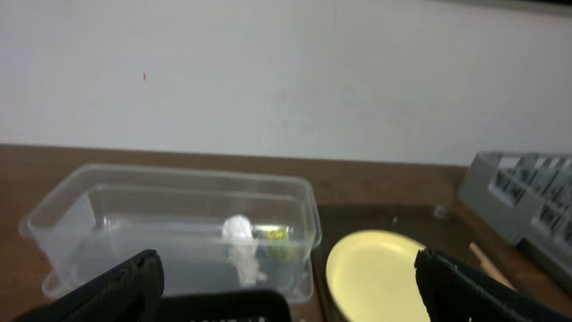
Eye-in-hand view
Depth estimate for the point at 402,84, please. 62.0 cm
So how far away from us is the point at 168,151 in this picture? 64.2 cm
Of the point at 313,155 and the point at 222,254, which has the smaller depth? The point at 222,254
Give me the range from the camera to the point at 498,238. 51.2 cm
